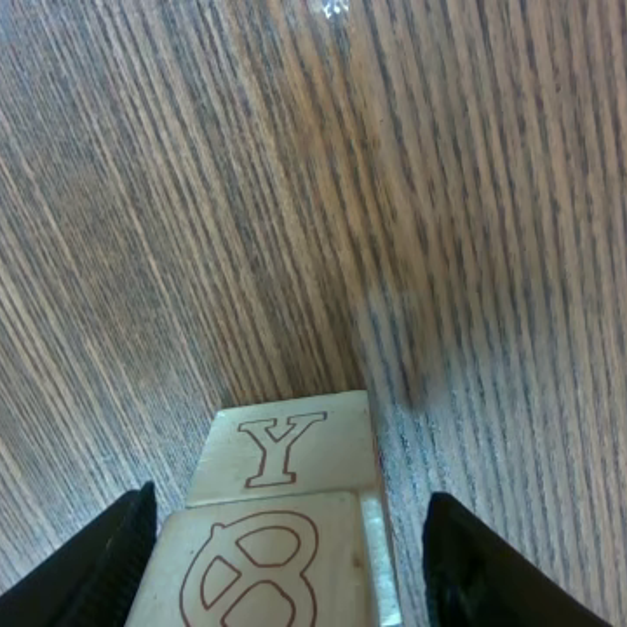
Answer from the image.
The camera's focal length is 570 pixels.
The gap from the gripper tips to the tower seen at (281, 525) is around 0.7 inches.
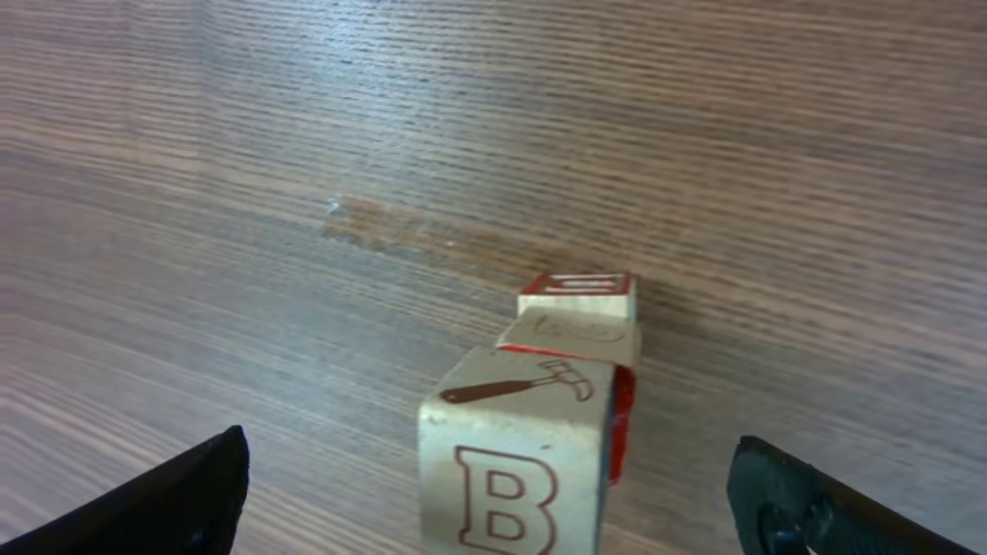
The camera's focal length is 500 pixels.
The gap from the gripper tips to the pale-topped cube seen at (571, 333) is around 1.4 inches.
